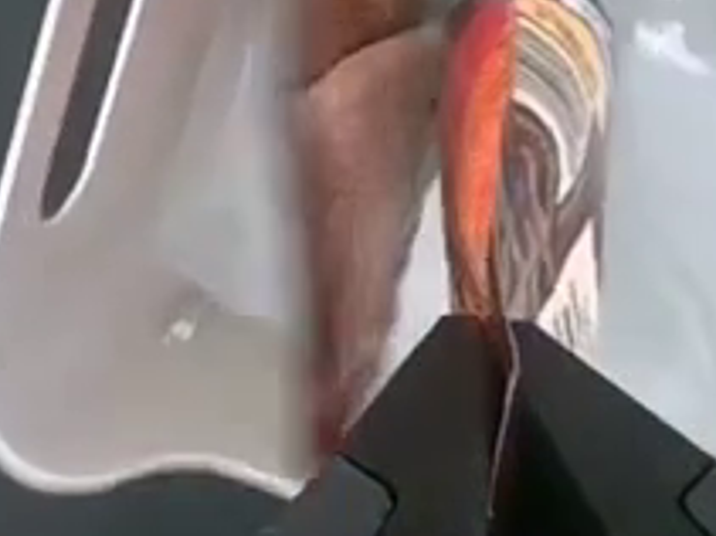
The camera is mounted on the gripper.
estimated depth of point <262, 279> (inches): 10.2
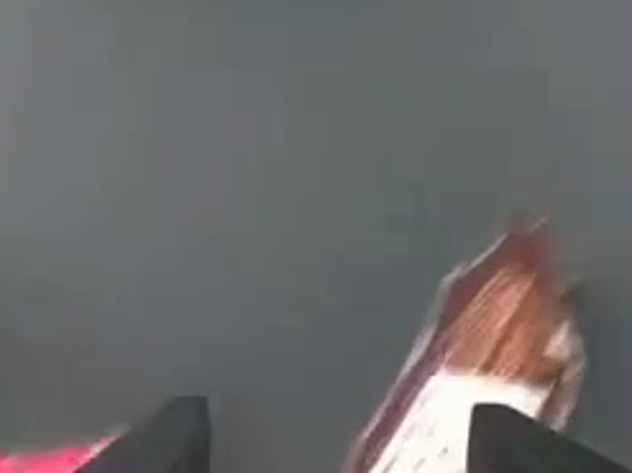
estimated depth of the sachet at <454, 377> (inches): 6.1
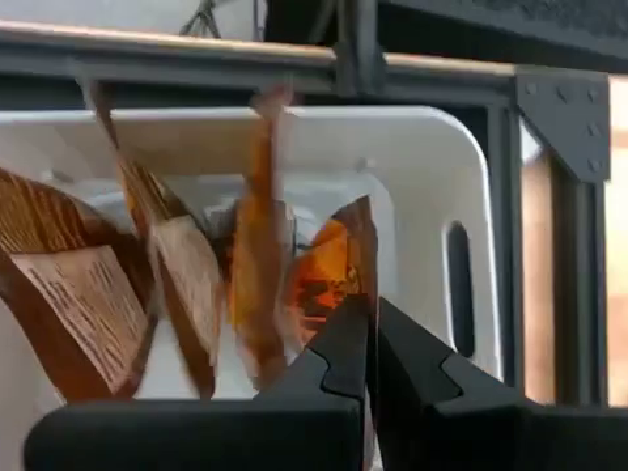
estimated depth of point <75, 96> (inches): 8.3
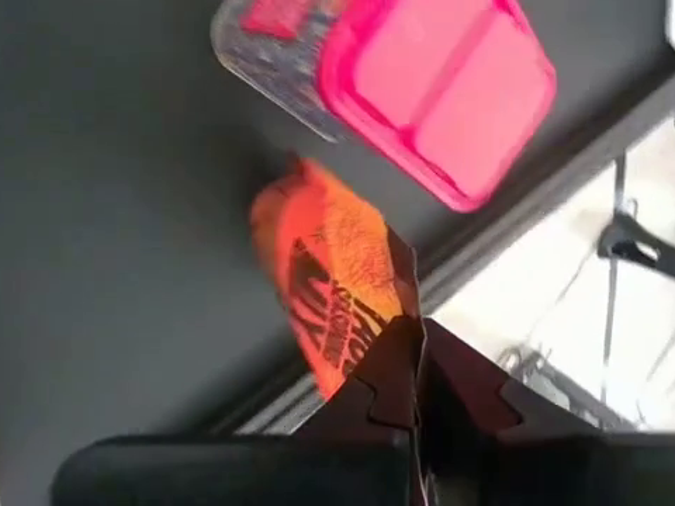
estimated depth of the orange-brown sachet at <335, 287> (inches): 4.9
